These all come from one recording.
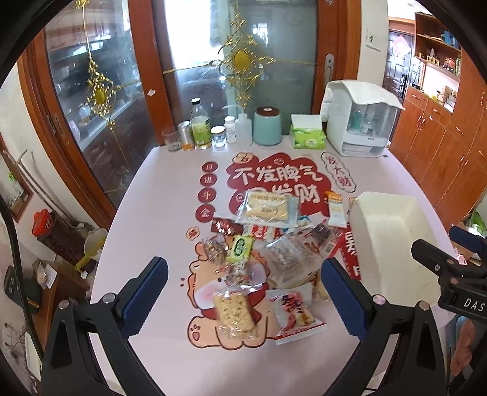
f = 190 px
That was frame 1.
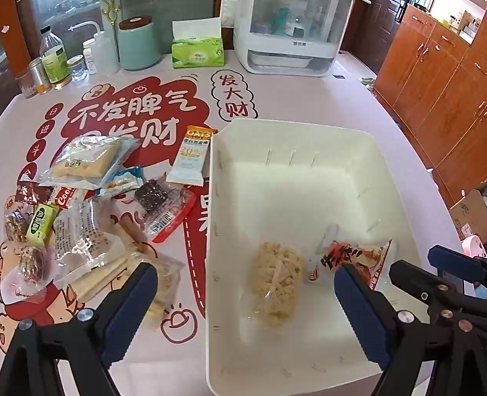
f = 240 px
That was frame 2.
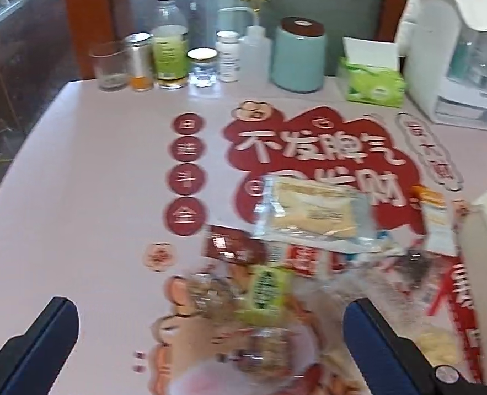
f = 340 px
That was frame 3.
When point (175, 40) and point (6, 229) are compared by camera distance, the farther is point (175, 40).
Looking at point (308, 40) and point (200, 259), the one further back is point (308, 40).
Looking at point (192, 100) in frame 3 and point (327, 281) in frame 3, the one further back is point (192, 100) in frame 3.
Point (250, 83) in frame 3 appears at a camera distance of 64.9 centimeters.
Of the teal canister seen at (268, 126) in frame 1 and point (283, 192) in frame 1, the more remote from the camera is the teal canister seen at (268, 126) in frame 1.
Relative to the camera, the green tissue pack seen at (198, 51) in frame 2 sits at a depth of 48.9 centimeters.
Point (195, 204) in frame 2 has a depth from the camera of 32.7 centimeters.
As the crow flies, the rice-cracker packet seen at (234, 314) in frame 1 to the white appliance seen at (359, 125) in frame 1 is 69.3 centimeters.
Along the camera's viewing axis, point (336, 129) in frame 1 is 59.9 centimeters out.
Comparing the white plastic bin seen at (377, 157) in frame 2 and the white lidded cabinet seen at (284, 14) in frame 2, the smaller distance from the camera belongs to the white plastic bin.
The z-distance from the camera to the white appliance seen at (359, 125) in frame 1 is 53.2 centimeters.
